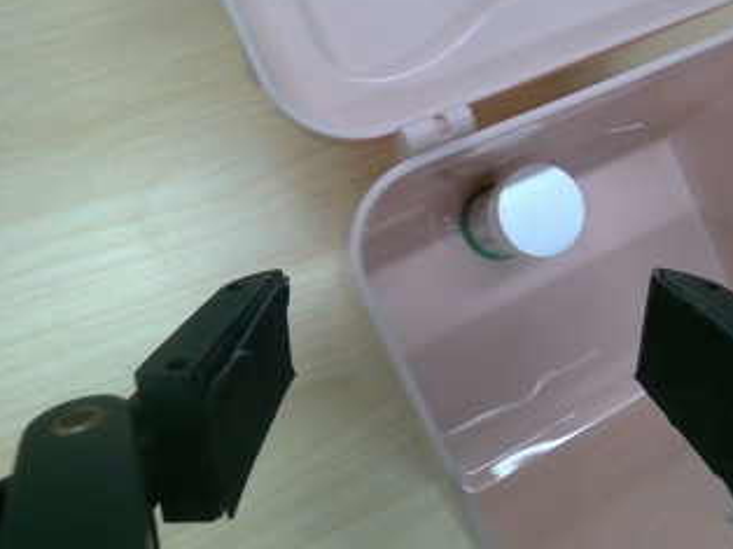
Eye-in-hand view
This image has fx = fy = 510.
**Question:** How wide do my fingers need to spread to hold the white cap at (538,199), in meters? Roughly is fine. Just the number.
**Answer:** 0.04

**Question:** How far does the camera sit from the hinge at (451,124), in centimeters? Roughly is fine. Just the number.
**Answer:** 13

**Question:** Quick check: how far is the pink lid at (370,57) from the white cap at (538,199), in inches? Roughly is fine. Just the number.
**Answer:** 4

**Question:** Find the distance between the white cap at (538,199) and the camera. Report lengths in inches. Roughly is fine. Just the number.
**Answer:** 8

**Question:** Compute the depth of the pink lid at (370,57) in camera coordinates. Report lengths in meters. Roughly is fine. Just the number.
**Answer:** 0.16

